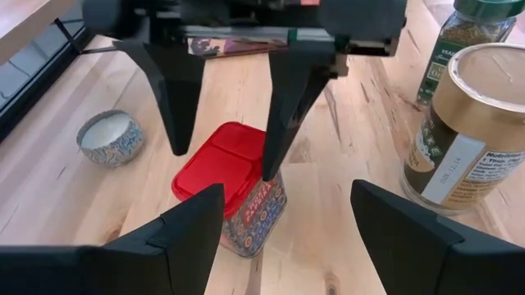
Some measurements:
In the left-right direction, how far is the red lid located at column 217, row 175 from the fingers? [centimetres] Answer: left by 3.8 cm
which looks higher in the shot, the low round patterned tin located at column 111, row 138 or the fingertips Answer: the low round patterned tin located at column 111, row 138
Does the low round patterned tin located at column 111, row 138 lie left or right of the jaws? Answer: left
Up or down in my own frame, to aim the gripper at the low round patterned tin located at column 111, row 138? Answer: down
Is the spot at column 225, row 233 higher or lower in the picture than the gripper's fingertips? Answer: lower
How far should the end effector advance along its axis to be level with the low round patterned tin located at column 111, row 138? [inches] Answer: about 6.1 in
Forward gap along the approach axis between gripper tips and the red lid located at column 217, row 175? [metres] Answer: about 0.045 m
